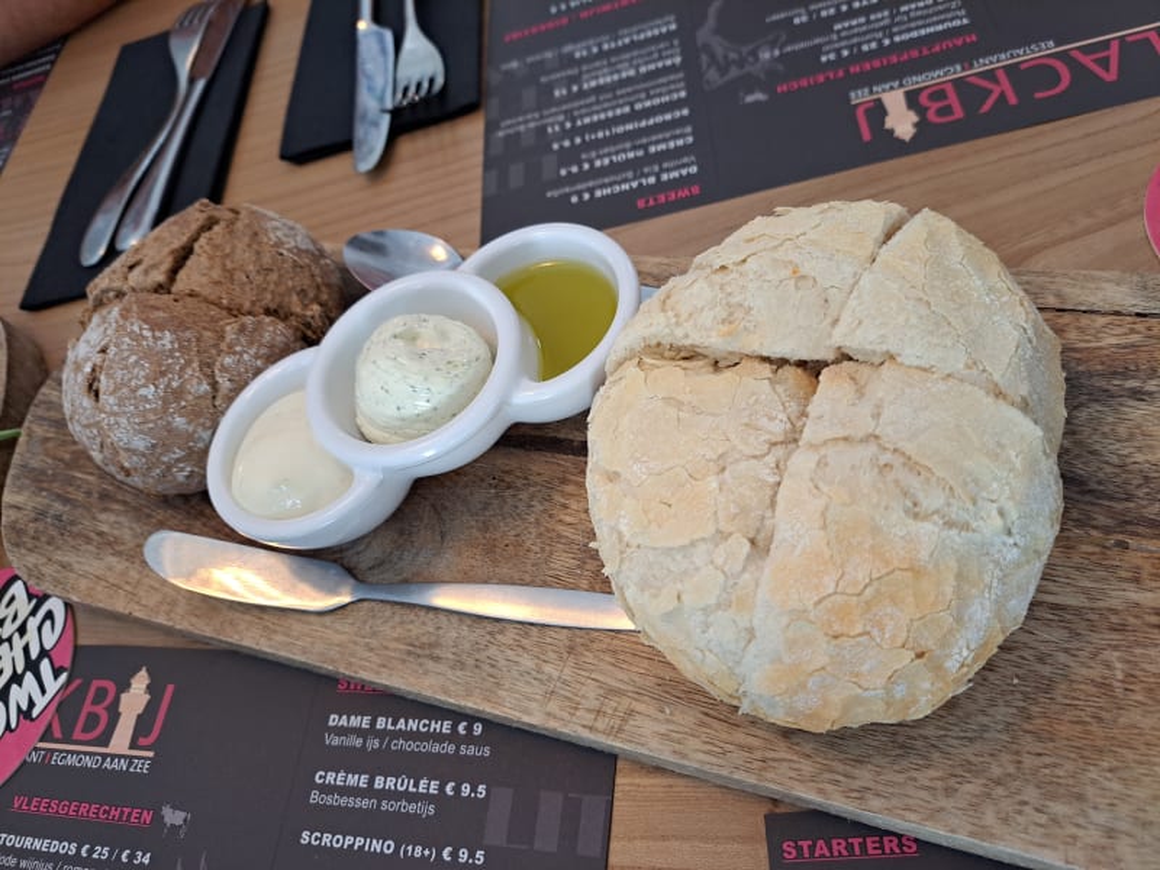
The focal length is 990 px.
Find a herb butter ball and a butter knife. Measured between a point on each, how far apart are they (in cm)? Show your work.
Herb butter ball: at (416, 376), depth ≈ 28.4 cm
Butter knife: at (340, 586), depth ≈ 29.7 cm
Offset across the image ≈ 6.7 cm
Depth offset = 29.7 − 28.4 = 1.3 cm
Distance = √(offset across the image² + depth offset²) = √(6.7² + 1.3²) = 6.8 cm
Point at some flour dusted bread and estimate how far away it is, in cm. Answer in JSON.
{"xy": [831, 464], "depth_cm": 22.1}
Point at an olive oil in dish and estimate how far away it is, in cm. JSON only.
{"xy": [561, 309], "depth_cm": 31.8}
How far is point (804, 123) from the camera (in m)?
0.368
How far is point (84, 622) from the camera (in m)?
0.339
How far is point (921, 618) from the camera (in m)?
0.213
